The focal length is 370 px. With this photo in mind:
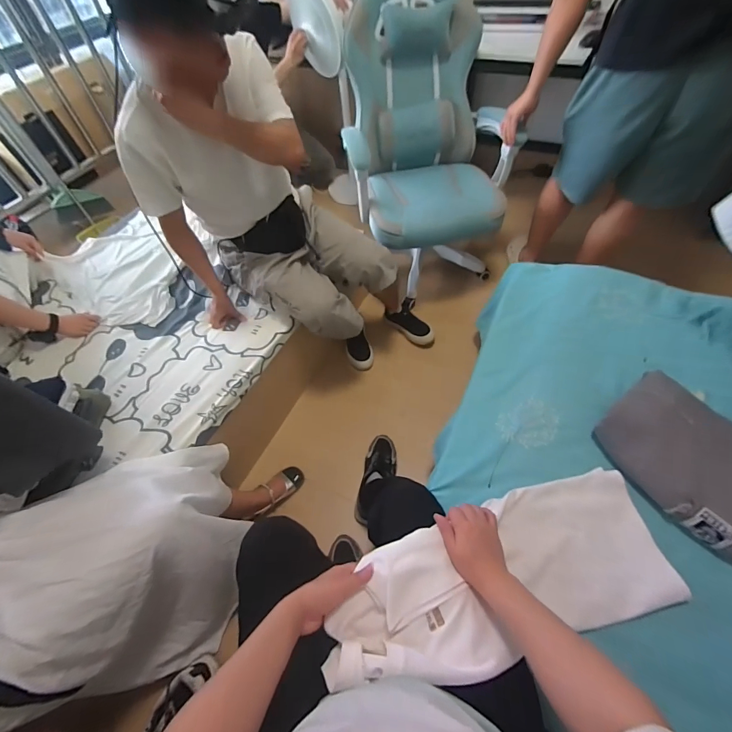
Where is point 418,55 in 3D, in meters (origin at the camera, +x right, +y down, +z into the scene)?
(0.220, -1.316, 1.559)

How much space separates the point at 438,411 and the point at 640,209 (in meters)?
1.092

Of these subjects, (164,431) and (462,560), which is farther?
(164,431)

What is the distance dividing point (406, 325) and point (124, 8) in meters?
1.285

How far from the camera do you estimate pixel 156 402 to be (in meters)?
1.070

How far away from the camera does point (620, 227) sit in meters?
1.496

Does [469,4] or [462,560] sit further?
[469,4]

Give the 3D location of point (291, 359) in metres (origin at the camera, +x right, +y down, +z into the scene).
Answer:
(-0.286, -0.025, 1.411)

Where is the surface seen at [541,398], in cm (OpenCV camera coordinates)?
(45.5, 8.5, 95.4)

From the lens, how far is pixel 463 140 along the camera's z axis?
1.737 metres

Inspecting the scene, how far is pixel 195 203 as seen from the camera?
3.449 feet

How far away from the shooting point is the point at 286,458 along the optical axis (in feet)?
4.395

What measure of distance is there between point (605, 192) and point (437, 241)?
65.6 cm

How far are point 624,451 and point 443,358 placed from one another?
2.598ft

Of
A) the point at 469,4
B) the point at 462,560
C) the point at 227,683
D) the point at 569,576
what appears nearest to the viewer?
the point at 227,683

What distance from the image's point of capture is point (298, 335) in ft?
4.632

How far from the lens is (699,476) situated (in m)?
0.758

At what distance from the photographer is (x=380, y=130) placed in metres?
1.673

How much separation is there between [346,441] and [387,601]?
81.0cm

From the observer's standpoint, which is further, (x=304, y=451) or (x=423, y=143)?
(x=423, y=143)

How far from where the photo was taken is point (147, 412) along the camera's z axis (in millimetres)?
1056

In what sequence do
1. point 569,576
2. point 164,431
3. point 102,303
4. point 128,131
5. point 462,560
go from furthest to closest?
point 102,303 → point 164,431 → point 128,131 → point 569,576 → point 462,560

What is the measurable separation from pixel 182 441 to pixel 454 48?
187.4 centimetres
